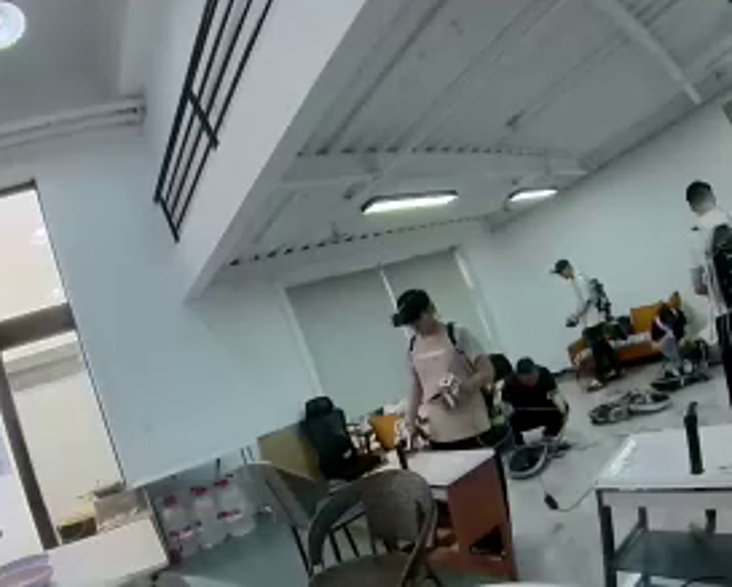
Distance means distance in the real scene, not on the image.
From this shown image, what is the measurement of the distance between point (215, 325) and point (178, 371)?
69.2cm

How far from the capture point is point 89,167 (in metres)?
4.123

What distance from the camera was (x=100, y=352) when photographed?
3.507 meters

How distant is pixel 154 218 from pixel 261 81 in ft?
8.932

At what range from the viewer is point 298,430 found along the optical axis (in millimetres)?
4340

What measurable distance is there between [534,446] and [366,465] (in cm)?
169.9

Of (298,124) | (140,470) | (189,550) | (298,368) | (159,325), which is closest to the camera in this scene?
(298,124)

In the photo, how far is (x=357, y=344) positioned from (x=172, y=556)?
3.388m

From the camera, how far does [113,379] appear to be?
137.58 inches

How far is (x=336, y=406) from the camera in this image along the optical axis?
4.896 meters

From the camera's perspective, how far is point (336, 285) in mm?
5502

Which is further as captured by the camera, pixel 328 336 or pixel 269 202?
pixel 328 336

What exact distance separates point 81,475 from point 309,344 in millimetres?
3059

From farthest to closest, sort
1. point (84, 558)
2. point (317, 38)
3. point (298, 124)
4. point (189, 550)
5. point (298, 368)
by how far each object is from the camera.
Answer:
point (298, 368) > point (189, 550) > point (298, 124) > point (317, 38) > point (84, 558)

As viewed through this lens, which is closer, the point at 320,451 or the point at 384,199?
the point at 384,199

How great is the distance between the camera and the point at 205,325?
425.8 centimetres

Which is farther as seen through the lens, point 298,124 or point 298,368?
point 298,368

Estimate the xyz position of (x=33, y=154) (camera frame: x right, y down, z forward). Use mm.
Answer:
(-3676, -1942, 3744)

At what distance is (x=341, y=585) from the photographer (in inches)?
50.65

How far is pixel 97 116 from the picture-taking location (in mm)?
4095

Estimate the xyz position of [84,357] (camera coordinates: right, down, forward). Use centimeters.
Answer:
(-281.0, 58.4, 342.9)

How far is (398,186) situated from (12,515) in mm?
5293

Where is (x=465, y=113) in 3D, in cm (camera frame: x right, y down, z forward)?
(88.6, -147.2, 364.6)
